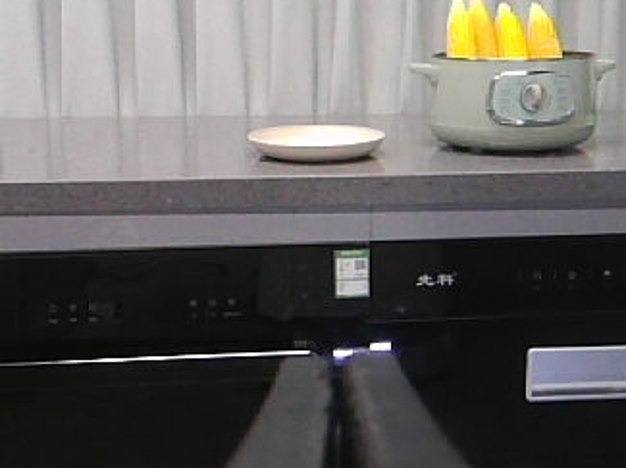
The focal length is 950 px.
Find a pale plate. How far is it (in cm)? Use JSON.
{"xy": [284, 141], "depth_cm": 140.0}
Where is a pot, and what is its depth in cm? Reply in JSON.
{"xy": [497, 103], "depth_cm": 129.6}
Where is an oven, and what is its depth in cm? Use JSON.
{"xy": [605, 376], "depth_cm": 129.3}
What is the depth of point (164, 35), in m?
1.78
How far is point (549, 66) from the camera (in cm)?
129.1
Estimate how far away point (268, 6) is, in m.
1.79
